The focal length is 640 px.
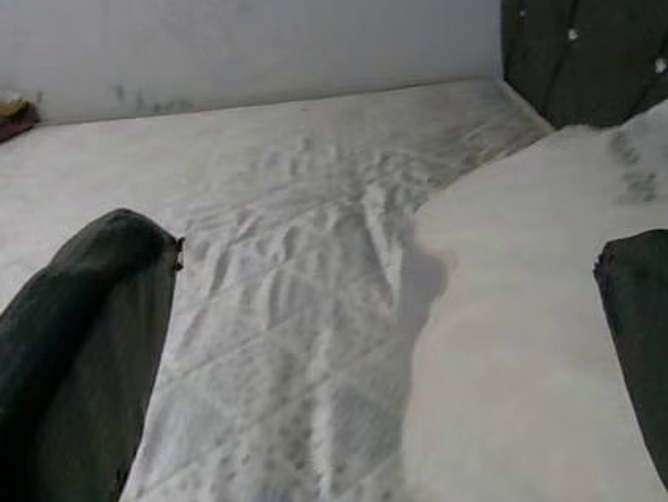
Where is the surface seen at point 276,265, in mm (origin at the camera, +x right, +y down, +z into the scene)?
(-70, 17, 785)

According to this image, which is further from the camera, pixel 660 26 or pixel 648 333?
pixel 660 26

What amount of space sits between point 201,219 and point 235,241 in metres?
0.099

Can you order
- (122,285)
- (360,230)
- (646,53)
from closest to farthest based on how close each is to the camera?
(122,285)
(646,53)
(360,230)

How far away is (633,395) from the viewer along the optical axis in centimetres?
9.7

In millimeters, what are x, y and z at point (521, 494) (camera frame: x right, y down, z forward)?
(85, 110, 299)

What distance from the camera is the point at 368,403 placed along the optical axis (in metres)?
0.560

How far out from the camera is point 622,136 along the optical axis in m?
0.556

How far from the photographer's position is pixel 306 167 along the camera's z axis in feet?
3.470

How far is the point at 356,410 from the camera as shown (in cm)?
55.4

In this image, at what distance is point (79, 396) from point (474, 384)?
32.4 cm

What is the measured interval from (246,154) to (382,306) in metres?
0.556

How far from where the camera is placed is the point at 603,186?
464mm

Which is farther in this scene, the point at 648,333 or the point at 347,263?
the point at 347,263

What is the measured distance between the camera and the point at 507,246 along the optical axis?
17.70 inches

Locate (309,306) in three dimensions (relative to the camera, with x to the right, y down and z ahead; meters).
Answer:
(-0.026, 0.059, 0.701)

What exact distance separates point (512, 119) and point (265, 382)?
741 millimetres

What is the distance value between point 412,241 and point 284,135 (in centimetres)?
70.1

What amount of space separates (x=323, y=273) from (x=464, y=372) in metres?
0.392

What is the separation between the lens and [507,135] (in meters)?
1.072

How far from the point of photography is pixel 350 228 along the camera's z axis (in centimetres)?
85.0

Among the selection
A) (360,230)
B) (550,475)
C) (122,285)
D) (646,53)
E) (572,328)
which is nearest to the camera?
(122,285)

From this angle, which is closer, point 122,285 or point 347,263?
point 122,285
